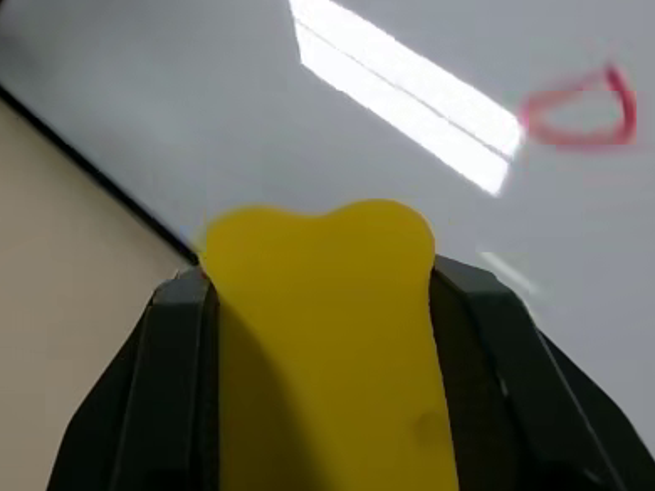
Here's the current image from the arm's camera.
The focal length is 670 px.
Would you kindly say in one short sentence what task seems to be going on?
The gripper seems to be about to wipe a red mark off a whiteboard with the yellow object it is holding.
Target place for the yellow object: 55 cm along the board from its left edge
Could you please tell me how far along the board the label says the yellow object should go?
55 cm
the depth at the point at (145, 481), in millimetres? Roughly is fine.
It's 59 mm away.
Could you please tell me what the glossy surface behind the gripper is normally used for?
Writing and drawing with markers
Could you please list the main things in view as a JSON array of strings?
["whiteboard", "red marker loop", "yellow object with a wavy top edge", "black gripper fingers"]
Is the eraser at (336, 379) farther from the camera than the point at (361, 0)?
No.
